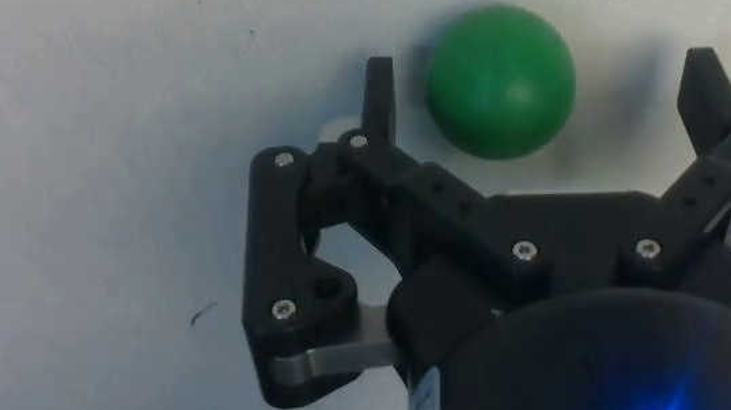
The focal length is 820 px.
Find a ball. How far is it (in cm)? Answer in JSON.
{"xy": [502, 82], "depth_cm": 21.8}
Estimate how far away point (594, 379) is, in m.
0.108
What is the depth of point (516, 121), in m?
0.222
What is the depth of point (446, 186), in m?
0.154
